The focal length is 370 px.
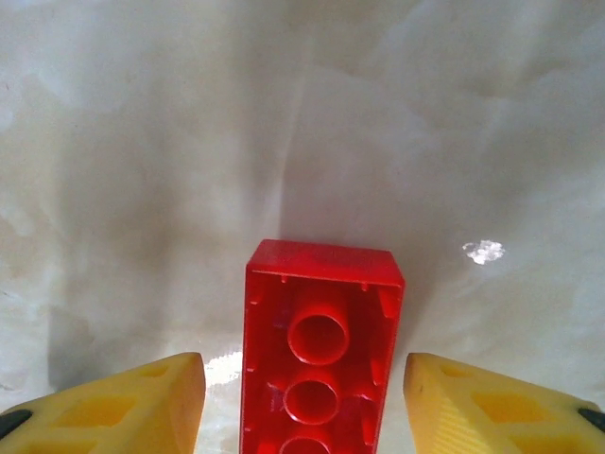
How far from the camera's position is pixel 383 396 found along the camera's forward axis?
8.1cm

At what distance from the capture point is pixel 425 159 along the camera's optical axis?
0.088 m

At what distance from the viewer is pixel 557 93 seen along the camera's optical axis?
0.269ft

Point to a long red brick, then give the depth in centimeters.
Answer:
(321, 340), 8.3 centimeters

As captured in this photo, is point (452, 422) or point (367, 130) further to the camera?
point (367, 130)

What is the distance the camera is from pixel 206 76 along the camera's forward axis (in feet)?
0.284

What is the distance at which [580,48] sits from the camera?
0.261 feet

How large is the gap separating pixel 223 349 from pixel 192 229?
3.6 centimetres

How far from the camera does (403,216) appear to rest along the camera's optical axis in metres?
0.092

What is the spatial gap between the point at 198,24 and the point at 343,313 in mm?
73

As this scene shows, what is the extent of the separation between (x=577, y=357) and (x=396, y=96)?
0.275ft

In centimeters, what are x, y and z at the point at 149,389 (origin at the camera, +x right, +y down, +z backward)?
(-2.9, 3.0, -7.1)

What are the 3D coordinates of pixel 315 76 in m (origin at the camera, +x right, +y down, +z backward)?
(0.003, -0.035, -0.085)

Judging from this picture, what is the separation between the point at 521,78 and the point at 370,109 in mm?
34

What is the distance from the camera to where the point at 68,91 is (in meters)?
0.090

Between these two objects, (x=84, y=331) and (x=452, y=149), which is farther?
(x=84, y=331)

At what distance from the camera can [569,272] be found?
0.093m

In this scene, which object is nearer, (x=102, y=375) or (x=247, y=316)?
(x=247, y=316)
